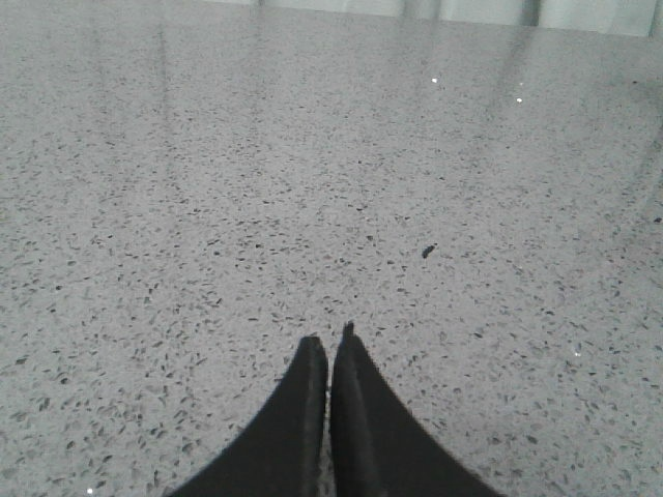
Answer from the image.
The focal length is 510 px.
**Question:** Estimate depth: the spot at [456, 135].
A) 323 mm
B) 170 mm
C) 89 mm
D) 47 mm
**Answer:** A) 323 mm

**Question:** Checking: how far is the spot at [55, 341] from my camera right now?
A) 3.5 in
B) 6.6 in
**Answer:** B) 6.6 in

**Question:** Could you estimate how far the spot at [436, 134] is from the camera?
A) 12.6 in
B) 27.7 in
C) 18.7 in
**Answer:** A) 12.6 in

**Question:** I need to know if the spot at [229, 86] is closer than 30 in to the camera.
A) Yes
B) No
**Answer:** A) Yes

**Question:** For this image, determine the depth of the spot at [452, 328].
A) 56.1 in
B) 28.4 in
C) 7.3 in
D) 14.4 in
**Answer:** C) 7.3 in

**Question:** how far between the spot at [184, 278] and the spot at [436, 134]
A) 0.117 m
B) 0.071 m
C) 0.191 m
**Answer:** C) 0.191 m

